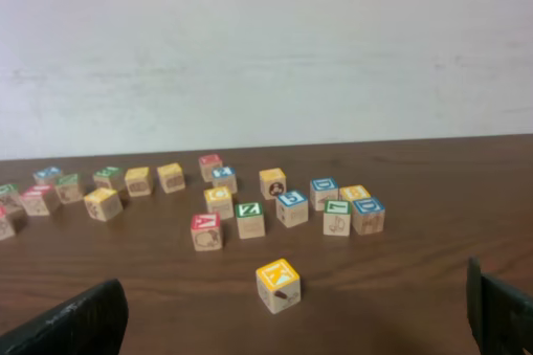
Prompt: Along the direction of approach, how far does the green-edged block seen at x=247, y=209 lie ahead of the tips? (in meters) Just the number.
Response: 0.275

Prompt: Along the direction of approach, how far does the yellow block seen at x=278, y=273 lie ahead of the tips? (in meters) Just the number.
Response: 0.172

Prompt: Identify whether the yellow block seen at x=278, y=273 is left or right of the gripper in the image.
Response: left

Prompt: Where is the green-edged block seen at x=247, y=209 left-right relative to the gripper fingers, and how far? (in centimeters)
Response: left 5.3

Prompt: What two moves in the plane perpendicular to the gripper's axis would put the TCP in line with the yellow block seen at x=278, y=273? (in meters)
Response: left 0.014; down 0.125

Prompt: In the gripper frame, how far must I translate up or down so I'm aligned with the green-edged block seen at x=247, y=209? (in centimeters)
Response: down 11.6

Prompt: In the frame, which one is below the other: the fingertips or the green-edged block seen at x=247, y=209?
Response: the fingertips

